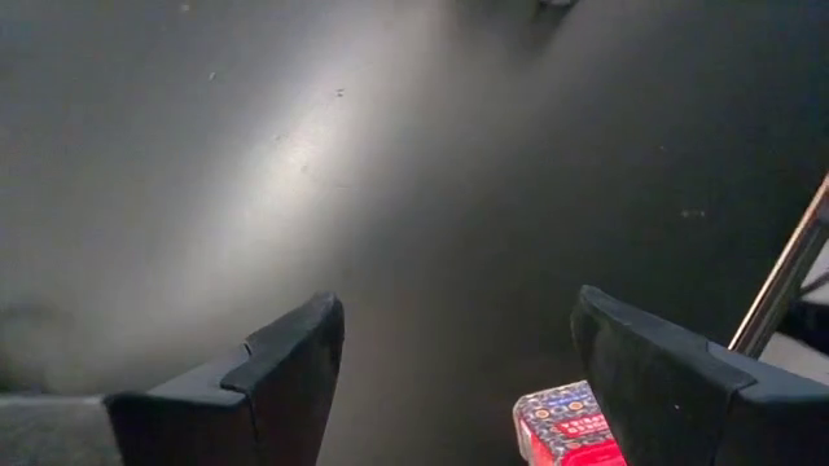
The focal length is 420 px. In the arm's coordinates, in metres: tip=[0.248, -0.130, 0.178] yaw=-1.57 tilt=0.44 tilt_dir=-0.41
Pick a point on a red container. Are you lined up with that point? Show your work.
Red container: at (567, 425)
Going straight down, the gripper lands at: (388, 281)
Error right in the image ≈ 0.095 m
Error up in the image ≈ -0.080 m
Image right, in the arm's axes = (cos(yaw), sin(yaw)) = (cos(-1.57), sin(-1.57)) = (0.001, -1.000)
Image up, in the arm's axes = (-sin(yaw), cos(yaw)) = (1.000, 0.001)
Move = error right × image right + error up × image up = 0.095 × (0.001, -1.000) + (-0.080) × (1.000, 0.001) = (-0.080, -0.095) m
Goal = tip + move = (0.248, -0.130) + (-0.080, -0.095) = (0.168, -0.225) m
Length of the move = √((-0.080)² + (-0.095)²) = 0.124 m
Lined up (within 0.02 m)? 0.124 ≥ 0.02, so no
